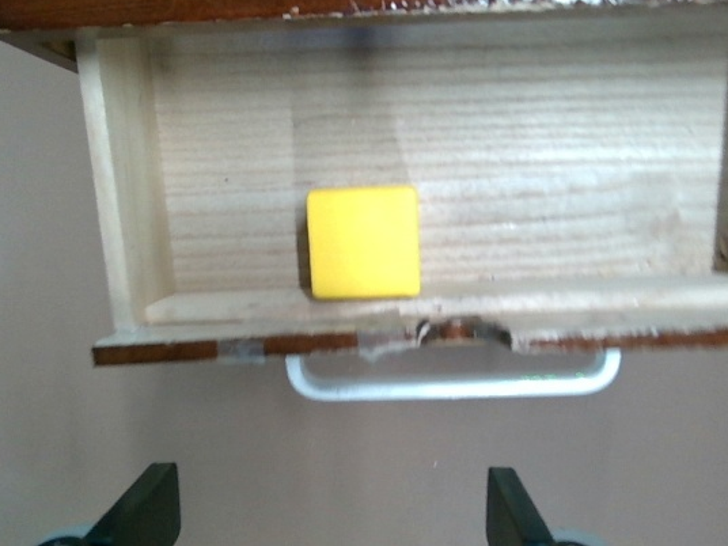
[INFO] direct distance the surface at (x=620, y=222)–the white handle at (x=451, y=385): 4.9 inches.
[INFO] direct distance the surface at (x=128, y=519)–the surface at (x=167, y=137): 8.5 inches.
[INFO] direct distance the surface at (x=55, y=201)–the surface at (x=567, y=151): 14.9 inches.
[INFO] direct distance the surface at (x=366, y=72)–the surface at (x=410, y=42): 1.1 inches.
